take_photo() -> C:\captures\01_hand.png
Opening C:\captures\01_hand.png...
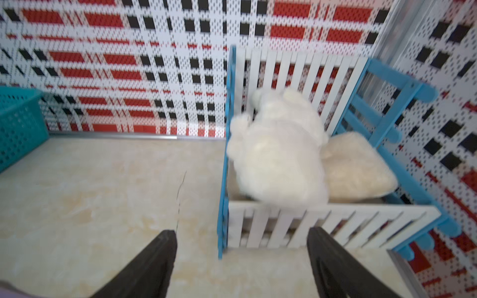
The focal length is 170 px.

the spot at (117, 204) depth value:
12.3 in.
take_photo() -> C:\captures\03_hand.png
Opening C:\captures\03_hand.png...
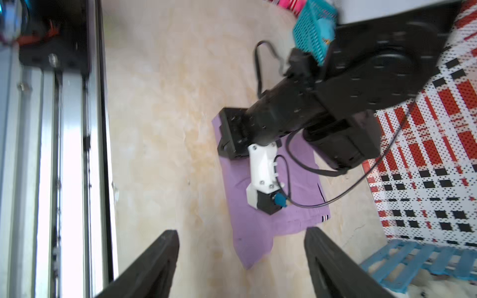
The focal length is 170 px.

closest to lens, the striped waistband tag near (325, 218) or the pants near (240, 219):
The pants.
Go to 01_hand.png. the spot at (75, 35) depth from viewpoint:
13.4 in.
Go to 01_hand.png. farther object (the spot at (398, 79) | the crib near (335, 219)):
The spot at (398, 79).
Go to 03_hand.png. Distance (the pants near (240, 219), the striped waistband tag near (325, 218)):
10.3 in.
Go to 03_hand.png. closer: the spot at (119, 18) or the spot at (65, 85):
The spot at (65, 85).
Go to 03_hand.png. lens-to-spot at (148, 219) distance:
10.4 in.
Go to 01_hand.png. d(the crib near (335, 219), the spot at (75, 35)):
22.5 in.
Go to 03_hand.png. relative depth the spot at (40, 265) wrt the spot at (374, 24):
3.6 in.
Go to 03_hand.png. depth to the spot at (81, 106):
10.3 in.
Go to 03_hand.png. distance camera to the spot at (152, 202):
10.7 in.
